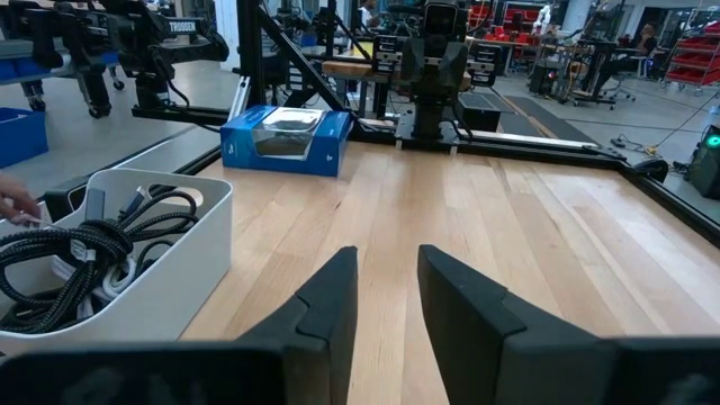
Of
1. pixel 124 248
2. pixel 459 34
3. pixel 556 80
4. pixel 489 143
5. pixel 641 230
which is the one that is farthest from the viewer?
pixel 556 80

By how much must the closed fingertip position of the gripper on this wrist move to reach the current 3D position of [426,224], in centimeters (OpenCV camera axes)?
(7.6, 0.9, 35.5)

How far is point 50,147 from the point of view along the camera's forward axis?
258.2cm

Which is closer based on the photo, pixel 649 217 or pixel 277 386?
pixel 277 386

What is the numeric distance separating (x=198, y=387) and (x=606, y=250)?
516 millimetres

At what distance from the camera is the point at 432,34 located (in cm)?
54.2

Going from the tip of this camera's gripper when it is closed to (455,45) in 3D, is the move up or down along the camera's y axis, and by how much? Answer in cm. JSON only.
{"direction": "up", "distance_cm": 24.0}

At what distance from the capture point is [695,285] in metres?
0.387

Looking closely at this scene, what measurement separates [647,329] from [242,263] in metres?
0.386

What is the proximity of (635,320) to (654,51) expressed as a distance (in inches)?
225.79

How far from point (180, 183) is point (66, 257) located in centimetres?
11.3

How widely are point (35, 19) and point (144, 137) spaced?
2619mm

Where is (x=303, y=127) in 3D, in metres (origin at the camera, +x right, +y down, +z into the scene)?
(-0.087, -0.118, 0.574)

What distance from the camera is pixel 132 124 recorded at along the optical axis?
3207 mm

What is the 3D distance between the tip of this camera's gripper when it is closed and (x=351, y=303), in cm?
3.3

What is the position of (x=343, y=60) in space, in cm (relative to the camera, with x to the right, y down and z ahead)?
(-8.0, -77.0, 196.3)

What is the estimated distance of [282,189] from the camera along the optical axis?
0.524 m

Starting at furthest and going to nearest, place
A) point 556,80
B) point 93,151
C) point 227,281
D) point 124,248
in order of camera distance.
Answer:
point 556,80 → point 93,151 → point 227,281 → point 124,248

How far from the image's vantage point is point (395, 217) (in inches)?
18.63

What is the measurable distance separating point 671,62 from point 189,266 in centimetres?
603.4

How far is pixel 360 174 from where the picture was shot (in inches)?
23.23

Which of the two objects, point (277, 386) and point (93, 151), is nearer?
point (277, 386)

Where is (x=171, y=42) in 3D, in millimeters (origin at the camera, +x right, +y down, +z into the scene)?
(-392, -337, 758)

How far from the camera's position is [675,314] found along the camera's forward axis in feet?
1.143

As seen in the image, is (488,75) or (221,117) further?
(221,117)

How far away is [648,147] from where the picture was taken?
10.539 ft

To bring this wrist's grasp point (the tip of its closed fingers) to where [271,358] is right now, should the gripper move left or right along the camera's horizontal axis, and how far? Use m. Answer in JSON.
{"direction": "left", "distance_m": 0.019}
